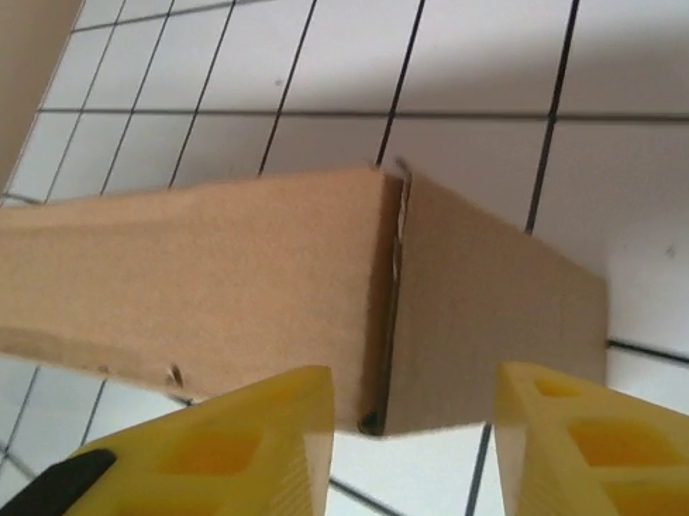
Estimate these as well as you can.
### Hey, is the box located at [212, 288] within 3.6 in of your fingertips right now?
yes

